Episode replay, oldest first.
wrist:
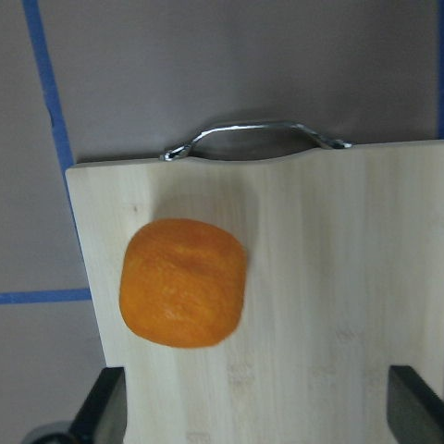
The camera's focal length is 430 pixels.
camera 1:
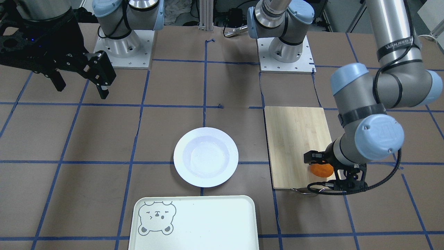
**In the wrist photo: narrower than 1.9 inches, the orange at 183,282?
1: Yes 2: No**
2

